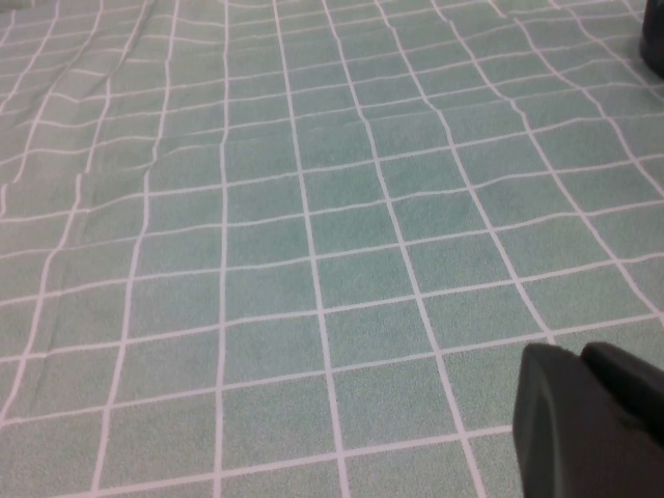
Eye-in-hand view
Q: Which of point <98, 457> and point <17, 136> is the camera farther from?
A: Point <17, 136>.
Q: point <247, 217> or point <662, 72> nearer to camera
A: Point <247, 217>.
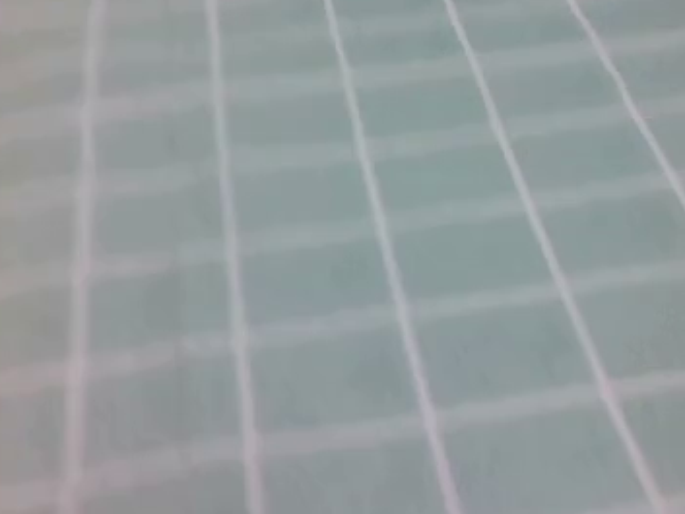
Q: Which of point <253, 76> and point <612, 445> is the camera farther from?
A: Point <253, 76>.
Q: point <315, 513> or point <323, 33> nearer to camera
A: Point <315, 513>.
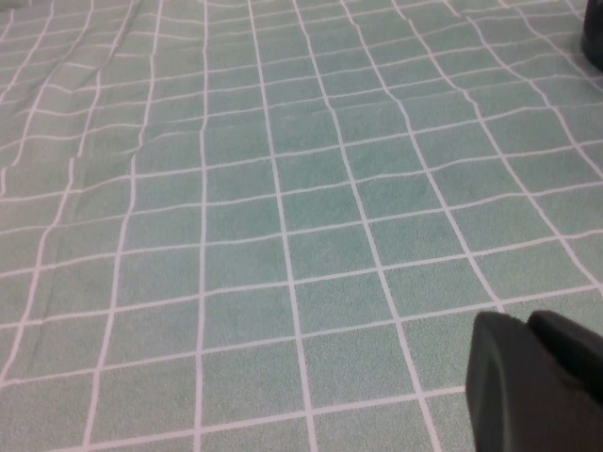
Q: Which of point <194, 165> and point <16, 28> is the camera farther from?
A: Point <16, 28>.
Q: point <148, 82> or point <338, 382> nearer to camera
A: Point <338, 382>.
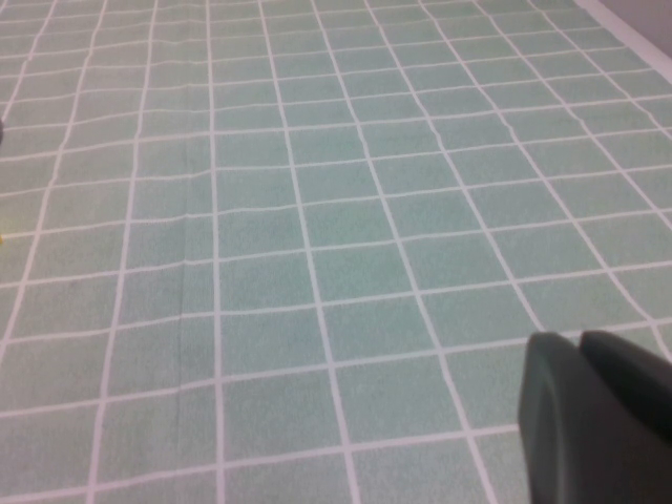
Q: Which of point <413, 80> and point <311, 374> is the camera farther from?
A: Point <413, 80>.
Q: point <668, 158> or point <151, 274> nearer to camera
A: Point <151, 274>.
